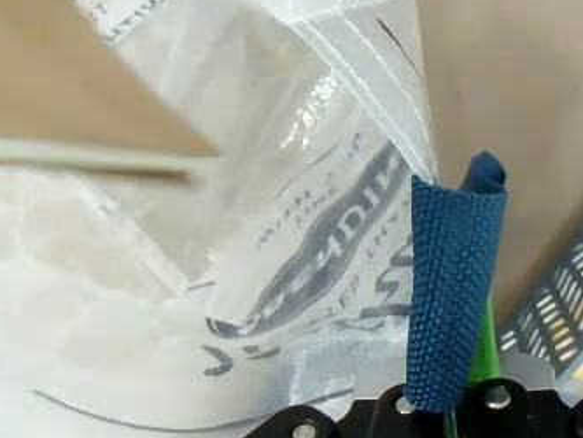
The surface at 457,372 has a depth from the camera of 102 mm.
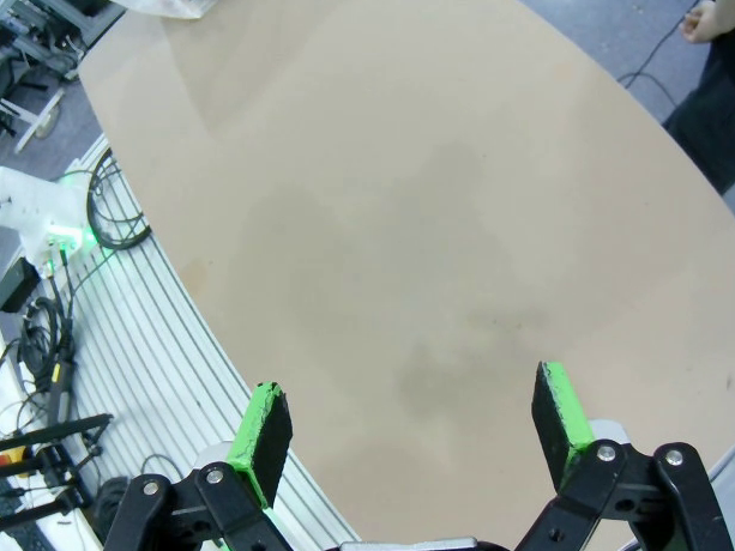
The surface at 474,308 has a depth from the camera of 458 mm.
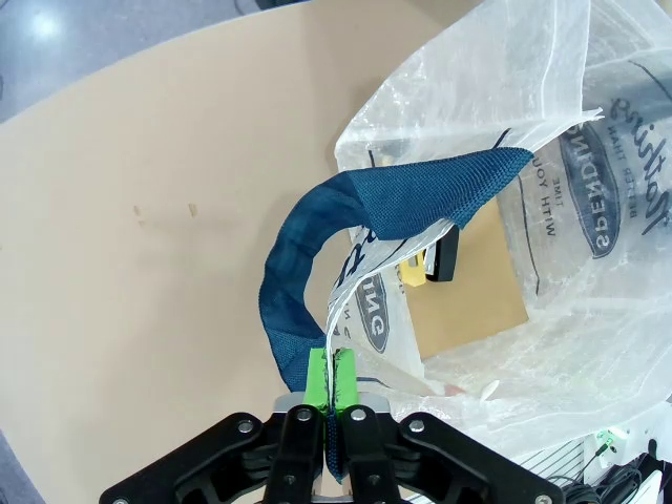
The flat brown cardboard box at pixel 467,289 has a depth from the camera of 399 mm.
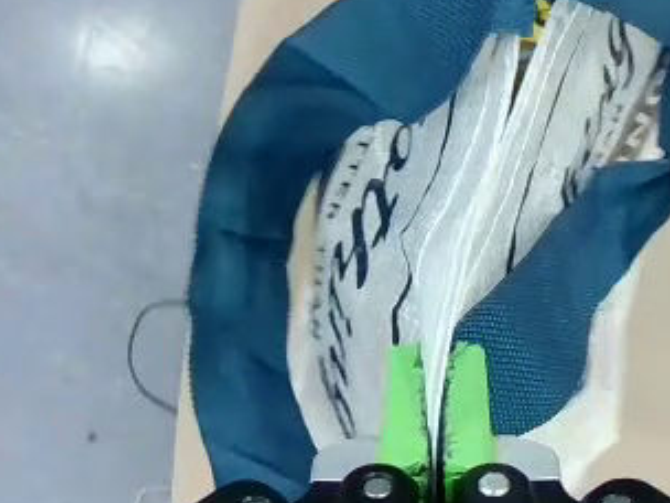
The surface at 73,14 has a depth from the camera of 1398 mm.
